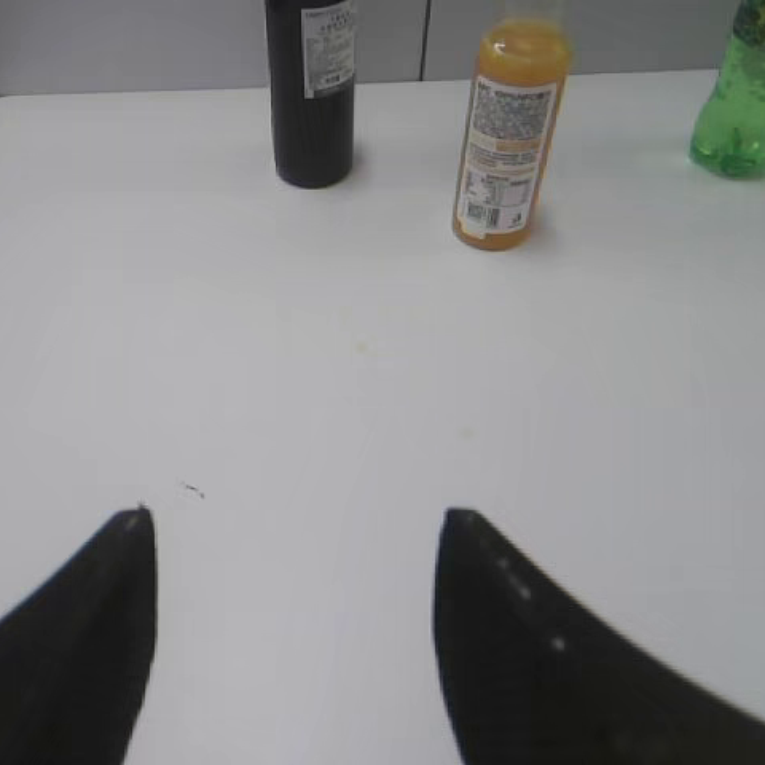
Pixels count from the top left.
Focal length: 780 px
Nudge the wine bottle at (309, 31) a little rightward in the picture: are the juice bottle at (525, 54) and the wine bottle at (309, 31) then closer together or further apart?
closer together
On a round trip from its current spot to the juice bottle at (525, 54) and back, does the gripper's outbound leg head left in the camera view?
no
